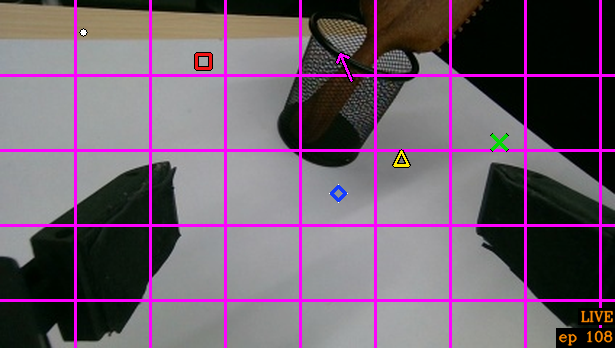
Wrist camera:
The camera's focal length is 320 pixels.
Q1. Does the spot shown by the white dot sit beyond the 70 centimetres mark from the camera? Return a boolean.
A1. False

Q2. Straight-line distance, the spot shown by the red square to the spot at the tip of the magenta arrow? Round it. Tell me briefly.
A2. roughly 17 centimetres

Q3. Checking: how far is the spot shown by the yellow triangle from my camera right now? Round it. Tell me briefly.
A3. 33 centimetres.

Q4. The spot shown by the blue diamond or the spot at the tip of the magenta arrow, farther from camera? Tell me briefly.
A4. It's the spot shown by the blue diamond.

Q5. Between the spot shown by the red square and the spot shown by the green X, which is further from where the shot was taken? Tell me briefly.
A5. Probably the spot shown by the green X.

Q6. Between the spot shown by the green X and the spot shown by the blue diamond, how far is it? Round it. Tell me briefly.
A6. roughly 29 centimetres

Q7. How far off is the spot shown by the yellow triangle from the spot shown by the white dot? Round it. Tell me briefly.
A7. About 35 centimetres, straight-line.

